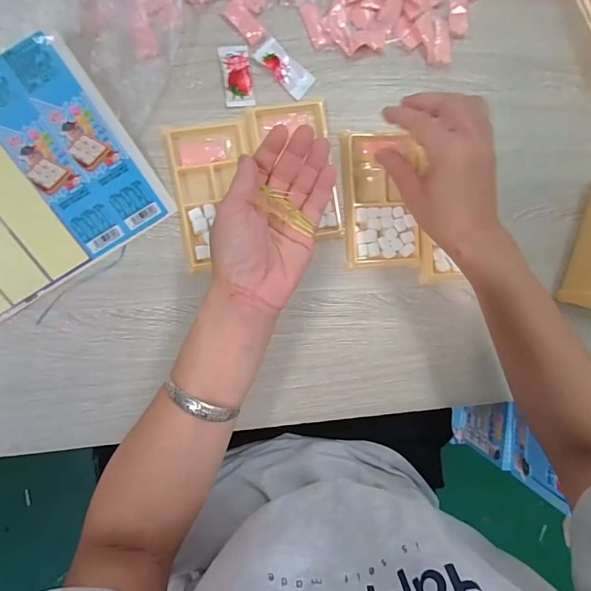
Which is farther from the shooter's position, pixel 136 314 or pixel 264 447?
pixel 264 447

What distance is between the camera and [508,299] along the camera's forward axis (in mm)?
318

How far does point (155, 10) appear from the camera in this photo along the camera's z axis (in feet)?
1.163

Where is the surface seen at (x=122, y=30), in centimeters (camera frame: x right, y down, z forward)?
(-15.1, -23.0, 34.4)

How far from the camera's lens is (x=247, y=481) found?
0.374 meters

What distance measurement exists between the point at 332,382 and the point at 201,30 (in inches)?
14.34

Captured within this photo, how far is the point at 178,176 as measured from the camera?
0.369 metres

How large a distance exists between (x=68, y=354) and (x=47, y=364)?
0.027m

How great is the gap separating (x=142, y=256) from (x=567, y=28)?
1.685ft

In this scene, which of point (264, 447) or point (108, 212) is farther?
point (264, 447)

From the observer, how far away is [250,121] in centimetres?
37.6

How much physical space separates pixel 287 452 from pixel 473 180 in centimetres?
29.7

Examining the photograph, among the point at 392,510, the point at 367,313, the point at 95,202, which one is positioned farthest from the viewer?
the point at 367,313

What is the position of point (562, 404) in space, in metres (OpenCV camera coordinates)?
(0.213, 0.087, 0.315)

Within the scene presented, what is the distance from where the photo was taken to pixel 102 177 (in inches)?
14.21

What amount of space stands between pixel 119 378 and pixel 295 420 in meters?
0.177

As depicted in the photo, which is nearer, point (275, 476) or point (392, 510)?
point (392, 510)

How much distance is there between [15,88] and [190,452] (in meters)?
0.336

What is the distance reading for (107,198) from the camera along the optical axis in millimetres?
365

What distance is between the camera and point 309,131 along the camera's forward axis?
0.305 meters

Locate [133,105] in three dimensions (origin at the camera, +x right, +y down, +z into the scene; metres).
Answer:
(-0.149, -0.174, 0.363)

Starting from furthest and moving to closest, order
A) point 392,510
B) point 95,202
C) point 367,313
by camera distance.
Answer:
point 367,313 → point 95,202 → point 392,510

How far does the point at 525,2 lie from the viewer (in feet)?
1.372
